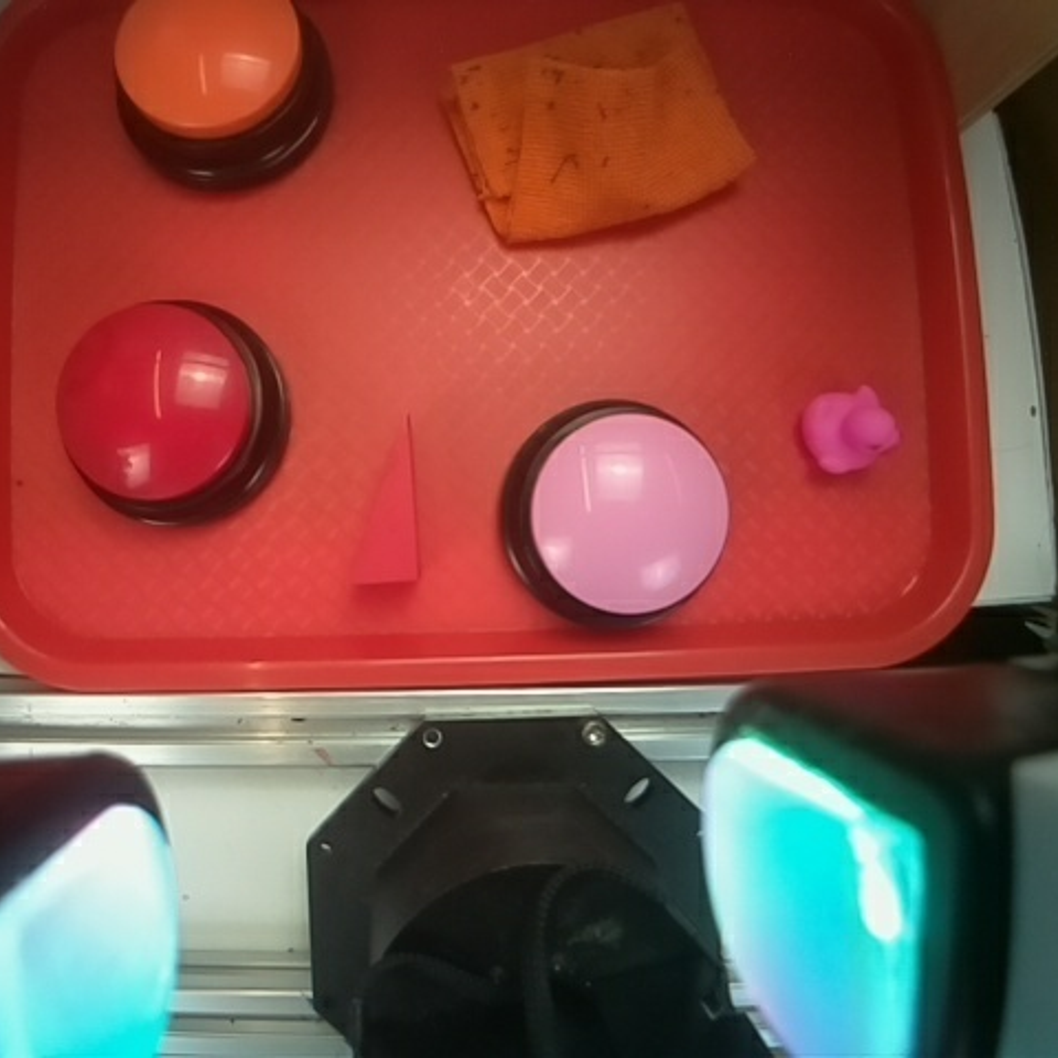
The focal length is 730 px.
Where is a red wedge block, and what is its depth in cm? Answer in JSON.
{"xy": [391, 523], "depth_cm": 26.7}
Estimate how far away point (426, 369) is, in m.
0.281
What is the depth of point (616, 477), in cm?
24.8
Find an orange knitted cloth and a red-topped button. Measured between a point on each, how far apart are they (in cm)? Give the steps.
Orange knitted cloth: pixel (591, 122), depth ~ 27.3 cm
Red-topped button: pixel (173, 408), depth ~ 25.0 cm
Gap across the image ~ 19.0 cm
Depth gap = 27.3 - 25.0 = 2.3 cm
Straight-line distance = sqrt(gap across the image**2 + depth gap**2) = sqrt(19.0**2 + 2.3**2) = 19.1 cm
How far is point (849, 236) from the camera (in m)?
0.286
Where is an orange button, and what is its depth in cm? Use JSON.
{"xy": [217, 73], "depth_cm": 25.6}
